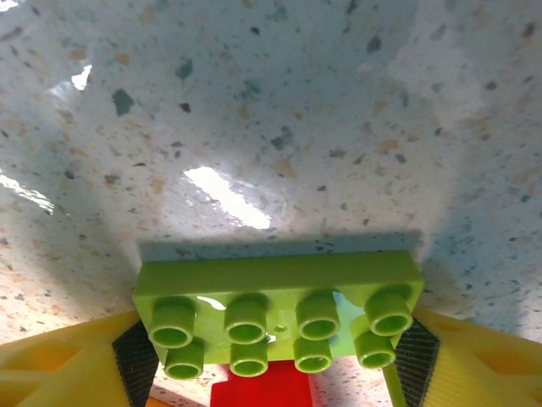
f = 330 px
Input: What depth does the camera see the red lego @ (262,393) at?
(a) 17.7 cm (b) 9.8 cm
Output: (b)
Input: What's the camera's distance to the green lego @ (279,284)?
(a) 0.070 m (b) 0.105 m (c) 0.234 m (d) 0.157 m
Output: (a)
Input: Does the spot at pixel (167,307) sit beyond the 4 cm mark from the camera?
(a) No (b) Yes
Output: (b)
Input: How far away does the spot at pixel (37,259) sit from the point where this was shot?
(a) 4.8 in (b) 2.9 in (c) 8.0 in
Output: (b)
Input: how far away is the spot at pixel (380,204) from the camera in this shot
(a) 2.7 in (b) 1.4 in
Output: (a)
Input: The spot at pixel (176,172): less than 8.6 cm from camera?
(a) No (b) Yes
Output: (b)
